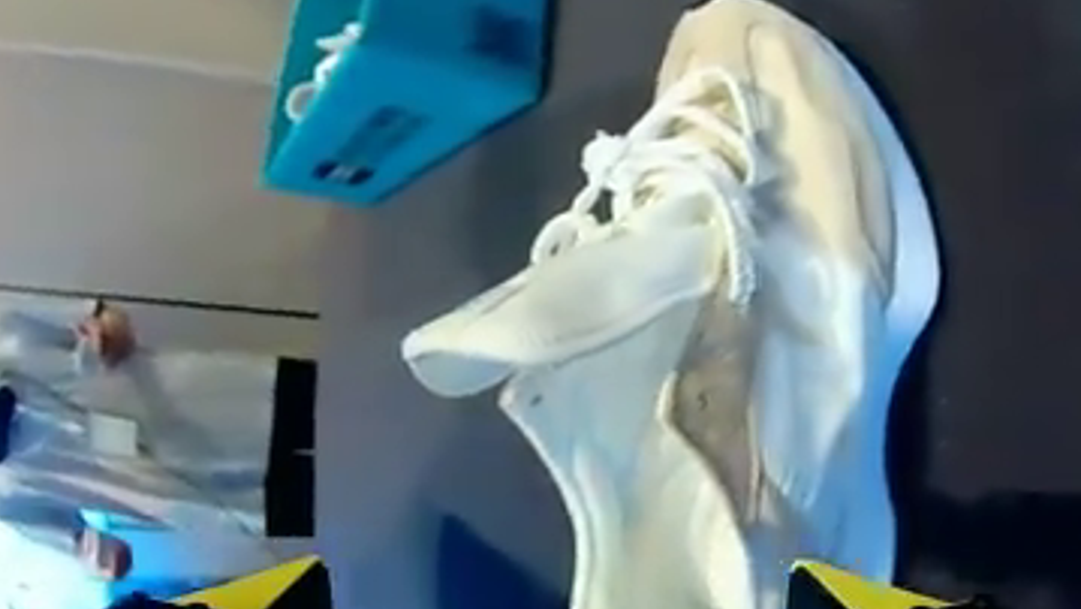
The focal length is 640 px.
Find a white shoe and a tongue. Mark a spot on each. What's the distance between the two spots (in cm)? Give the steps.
White shoe: at (694, 351), depth ≈ 16.0 cm
Tongue: at (621, 278), depth ≈ 15.8 cm
Gap across the image ≈ 2.6 cm
Depth gap = 16.0 - 15.8 = 0.2 cm
Distance = √(gap across the image² + depth gap²) = √(2.6² + 0.2²) = 2.6 cm
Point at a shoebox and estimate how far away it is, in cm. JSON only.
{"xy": [414, 49], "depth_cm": 37.3}
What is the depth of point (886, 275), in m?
0.194
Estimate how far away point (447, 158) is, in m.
0.555
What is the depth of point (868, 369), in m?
0.190
